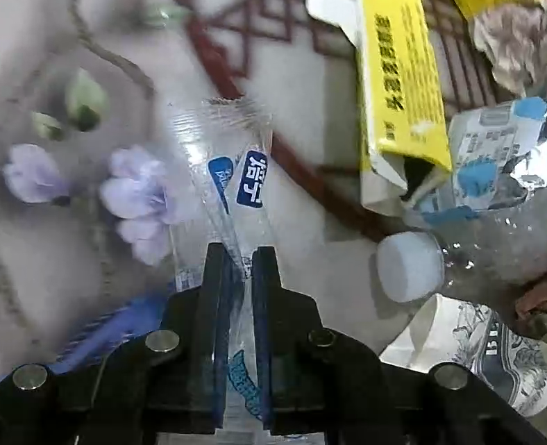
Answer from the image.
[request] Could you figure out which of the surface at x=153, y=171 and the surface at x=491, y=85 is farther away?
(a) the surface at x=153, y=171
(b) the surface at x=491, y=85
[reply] b
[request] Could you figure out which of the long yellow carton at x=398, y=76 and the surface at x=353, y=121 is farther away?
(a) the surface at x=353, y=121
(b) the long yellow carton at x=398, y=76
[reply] a
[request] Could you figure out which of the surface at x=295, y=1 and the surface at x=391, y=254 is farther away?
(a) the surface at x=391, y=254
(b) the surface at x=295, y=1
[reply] b
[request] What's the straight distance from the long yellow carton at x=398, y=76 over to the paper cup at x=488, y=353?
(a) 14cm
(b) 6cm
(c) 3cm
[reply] a
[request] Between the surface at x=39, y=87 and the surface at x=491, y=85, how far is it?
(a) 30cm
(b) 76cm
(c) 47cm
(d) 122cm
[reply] a
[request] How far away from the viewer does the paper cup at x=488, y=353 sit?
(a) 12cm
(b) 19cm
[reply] b
